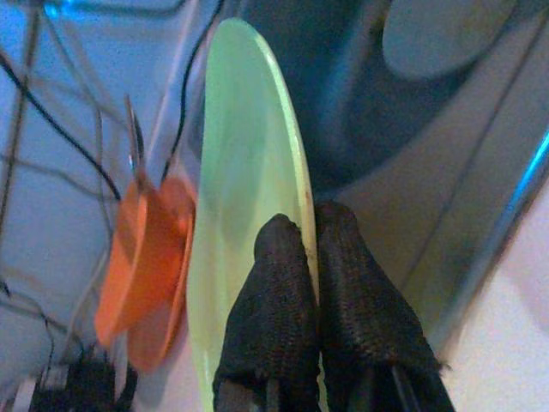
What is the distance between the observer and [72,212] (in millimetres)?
500

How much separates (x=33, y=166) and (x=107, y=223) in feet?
0.402

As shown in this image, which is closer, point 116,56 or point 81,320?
point 116,56

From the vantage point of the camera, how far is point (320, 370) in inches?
2.45

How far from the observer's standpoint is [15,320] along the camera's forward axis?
1.798 feet

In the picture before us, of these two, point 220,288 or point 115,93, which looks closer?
point 220,288

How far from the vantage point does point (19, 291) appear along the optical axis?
0.531 meters

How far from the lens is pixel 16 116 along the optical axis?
16.55 inches

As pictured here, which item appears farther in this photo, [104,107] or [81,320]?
[81,320]

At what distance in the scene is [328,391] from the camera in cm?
6.5

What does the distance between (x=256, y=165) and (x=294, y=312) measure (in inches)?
4.49

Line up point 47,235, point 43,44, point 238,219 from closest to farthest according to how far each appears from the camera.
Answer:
point 238,219, point 43,44, point 47,235

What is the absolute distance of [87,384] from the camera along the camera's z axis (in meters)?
0.561

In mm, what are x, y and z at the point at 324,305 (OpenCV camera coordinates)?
(9, 18, 67)

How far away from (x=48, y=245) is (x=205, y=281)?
39.4 cm

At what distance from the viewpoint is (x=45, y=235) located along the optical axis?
0.503 m

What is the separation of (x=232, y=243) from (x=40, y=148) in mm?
377

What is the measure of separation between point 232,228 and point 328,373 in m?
0.147

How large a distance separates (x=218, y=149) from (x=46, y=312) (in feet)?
1.703

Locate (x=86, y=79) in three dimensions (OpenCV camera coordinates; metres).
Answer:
(-0.244, -0.169, 0.448)

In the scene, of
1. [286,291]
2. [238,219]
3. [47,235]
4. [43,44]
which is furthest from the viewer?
[47,235]

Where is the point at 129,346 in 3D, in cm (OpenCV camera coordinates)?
(-17.8, 16.5, 42.8)

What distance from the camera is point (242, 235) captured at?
0.195 meters
